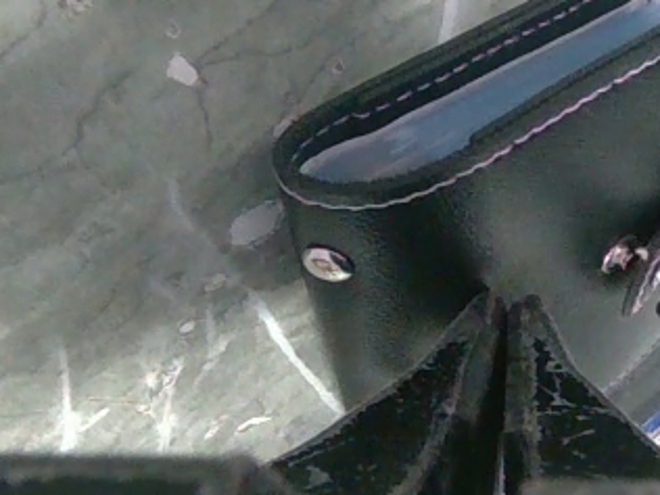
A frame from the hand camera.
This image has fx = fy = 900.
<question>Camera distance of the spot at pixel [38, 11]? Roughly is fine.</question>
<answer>The distance between the lens and the spot at pixel [38, 11] is 9 cm.</answer>
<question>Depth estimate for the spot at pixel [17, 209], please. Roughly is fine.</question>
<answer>The scene depth at the spot at pixel [17, 209] is 11 cm.</answer>
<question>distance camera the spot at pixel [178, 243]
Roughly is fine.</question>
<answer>The distance between the camera and the spot at pixel [178, 243] comes out to 12 cm.</answer>
